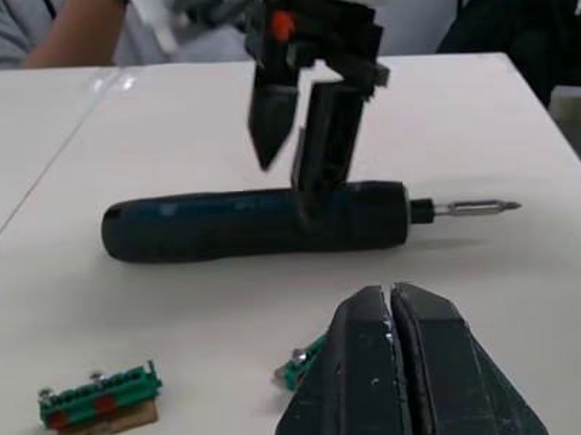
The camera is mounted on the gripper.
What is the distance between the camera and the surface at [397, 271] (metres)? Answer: 0.315
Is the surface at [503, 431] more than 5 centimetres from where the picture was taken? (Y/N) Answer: Y
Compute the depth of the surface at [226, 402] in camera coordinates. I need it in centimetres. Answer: 24.8
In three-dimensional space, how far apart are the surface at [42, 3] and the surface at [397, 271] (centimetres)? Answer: 74.2
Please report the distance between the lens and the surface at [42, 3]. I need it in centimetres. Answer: 83.9
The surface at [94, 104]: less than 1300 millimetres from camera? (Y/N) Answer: Y
